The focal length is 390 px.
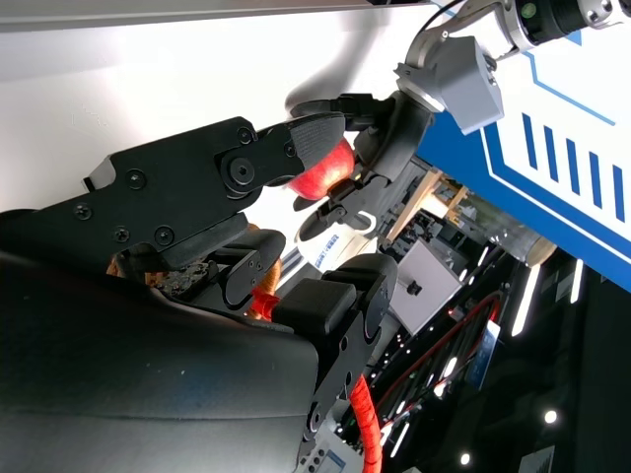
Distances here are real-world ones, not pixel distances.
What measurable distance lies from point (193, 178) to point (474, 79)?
24.3 centimetres

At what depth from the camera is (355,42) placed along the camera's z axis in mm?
396

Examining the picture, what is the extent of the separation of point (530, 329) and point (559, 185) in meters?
3.82

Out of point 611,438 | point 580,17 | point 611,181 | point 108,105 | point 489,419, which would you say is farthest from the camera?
point 489,419

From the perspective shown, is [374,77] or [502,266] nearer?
[374,77]

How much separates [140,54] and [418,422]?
17.150 feet

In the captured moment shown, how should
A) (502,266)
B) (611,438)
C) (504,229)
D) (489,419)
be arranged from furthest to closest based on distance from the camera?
(502,266), (489,419), (611,438), (504,229)

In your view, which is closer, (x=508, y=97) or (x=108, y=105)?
(x=108, y=105)

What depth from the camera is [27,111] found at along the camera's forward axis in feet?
0.56

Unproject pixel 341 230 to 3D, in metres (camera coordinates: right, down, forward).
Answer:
(0.035, -0.014, 0.590)

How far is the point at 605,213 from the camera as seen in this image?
1.10 metres

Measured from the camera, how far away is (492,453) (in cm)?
349.2

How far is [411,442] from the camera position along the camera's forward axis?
466.6 centimetres

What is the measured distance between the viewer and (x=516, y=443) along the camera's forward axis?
3.34m

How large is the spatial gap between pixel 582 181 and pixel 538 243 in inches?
25.63

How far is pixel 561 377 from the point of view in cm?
347.1

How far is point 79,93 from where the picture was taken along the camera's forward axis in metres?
0.19

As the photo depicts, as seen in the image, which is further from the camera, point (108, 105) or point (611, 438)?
point (611, 438)

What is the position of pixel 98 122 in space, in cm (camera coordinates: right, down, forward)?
(-11.8, -6.3, 20.7)

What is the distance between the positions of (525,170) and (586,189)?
6.55 inches

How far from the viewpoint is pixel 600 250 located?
1.16 meters

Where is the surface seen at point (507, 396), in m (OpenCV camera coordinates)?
(1.901, 1.587, 3.884)

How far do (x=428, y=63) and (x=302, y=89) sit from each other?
116mm
